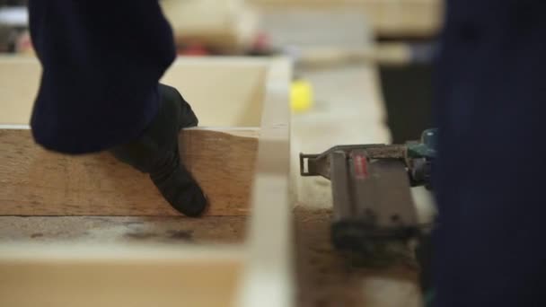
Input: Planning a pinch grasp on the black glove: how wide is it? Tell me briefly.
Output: Best guess: 3.8 inches.
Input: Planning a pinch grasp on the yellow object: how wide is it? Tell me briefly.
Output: Best guess: 1.4 inches.
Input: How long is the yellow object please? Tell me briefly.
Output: I'd say 2.1 inches.
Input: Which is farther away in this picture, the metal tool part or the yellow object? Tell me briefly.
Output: I think the yellow object.
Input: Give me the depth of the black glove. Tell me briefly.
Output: Roughly 41.6 inches.
